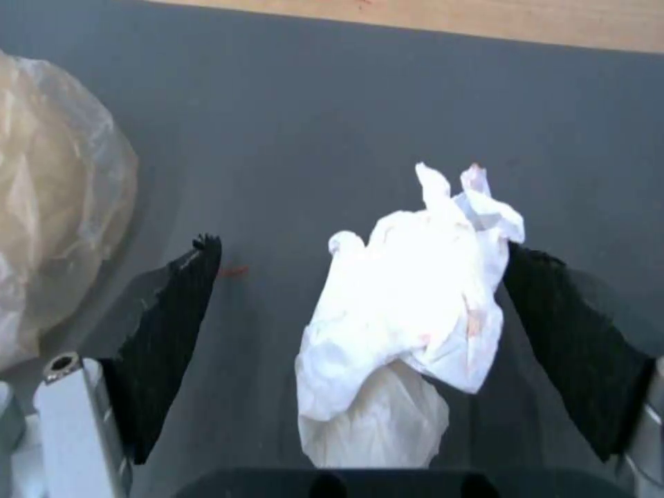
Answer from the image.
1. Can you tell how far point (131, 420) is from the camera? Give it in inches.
2.9 inches.
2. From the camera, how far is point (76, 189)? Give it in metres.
0.105 metres.
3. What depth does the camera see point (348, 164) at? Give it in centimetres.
14.9 centimetres.
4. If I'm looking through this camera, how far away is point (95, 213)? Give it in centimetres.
11.1 centimetres.
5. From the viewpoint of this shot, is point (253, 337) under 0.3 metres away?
Yes.
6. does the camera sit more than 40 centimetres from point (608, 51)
No.
